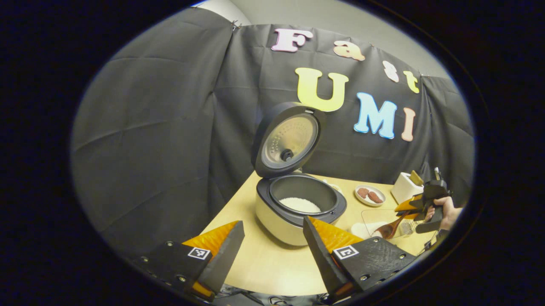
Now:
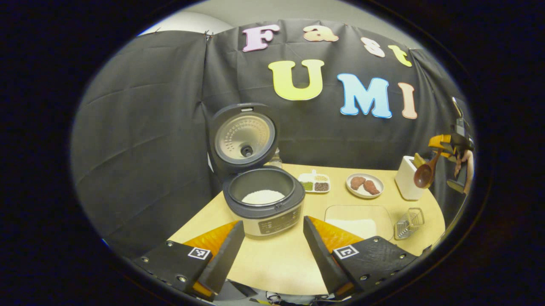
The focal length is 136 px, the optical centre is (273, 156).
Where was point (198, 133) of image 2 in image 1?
[205, 125]
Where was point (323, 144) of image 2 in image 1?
[331, 155]
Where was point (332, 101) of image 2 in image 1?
[347, 117]
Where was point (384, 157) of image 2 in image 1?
[380, 173]
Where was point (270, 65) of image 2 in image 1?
[297, 70]
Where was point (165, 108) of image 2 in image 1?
[178, 90]
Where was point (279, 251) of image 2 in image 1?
hidden
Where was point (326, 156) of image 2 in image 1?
[332, 166]
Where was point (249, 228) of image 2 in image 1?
[293, 232]
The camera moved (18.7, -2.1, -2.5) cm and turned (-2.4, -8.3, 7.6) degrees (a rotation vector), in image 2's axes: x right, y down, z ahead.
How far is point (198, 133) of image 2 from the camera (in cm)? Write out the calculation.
Match in image 1: (205, 125)
Lens distortion: too large to triangulate
Depth ≈ 85.8 cm
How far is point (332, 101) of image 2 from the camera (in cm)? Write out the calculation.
Match in image 1: (347, 117)
Lens distortion: too large to triangulate
Depth ≈ 67.6 cm
